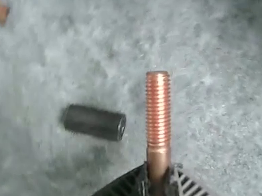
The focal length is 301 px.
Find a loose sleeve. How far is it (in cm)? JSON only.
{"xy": [93, 122], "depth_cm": 18.3}
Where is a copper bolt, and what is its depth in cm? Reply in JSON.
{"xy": [158, 109], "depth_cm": 11.7}
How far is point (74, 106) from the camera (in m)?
0.188
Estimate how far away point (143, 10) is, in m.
0.170
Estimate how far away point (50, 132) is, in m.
0.201
